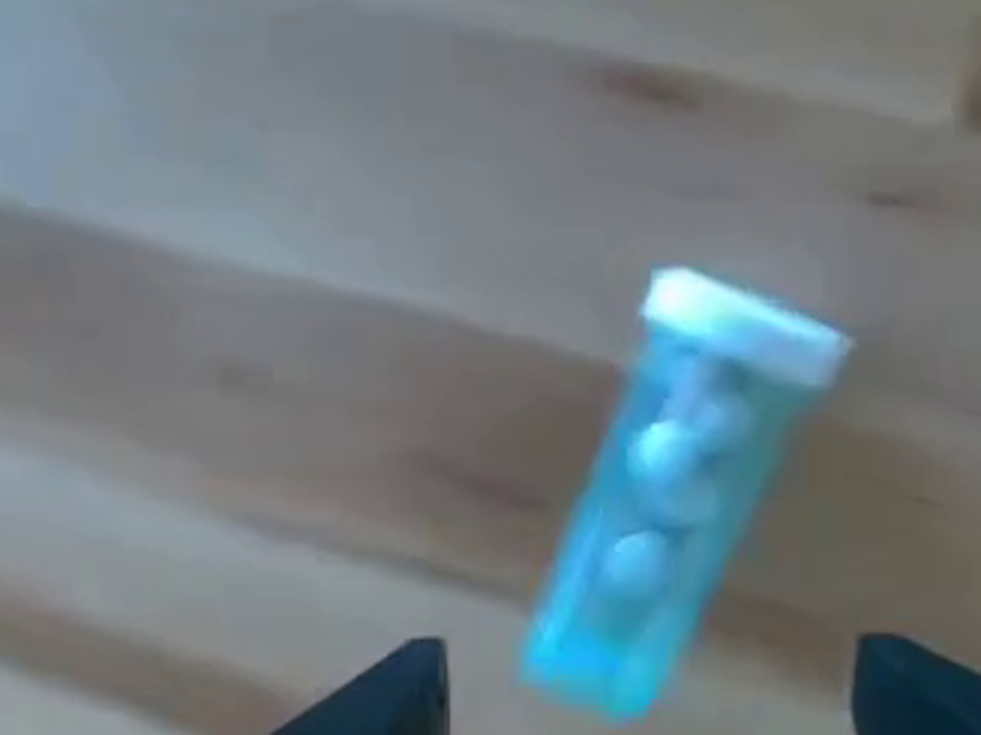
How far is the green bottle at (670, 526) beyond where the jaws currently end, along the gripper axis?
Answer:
about 1.9 in
